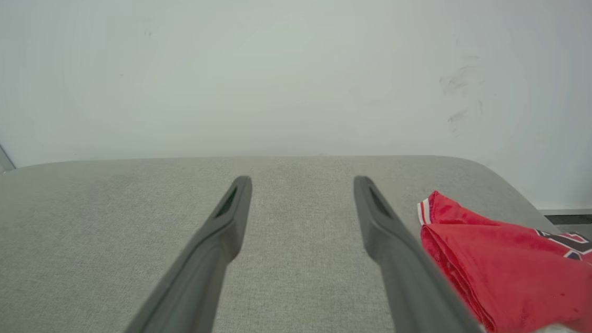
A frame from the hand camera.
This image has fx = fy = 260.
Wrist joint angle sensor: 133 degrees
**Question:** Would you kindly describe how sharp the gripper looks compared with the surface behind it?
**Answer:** Gripper blurry, surface sharper

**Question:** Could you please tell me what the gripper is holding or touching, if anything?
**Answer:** The gripper doesn't appear to be holding anything.

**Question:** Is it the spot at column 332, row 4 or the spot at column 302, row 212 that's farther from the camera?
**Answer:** spot at column 332, row 4

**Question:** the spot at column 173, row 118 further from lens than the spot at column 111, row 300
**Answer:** yep

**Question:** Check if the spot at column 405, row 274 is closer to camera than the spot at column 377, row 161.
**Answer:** yep

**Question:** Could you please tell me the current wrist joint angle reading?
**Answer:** The wrist joint angle reading is 133 degrees.

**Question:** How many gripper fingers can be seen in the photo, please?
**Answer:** There are two gripper fingers in view.

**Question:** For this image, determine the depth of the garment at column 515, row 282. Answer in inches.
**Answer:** 8.8

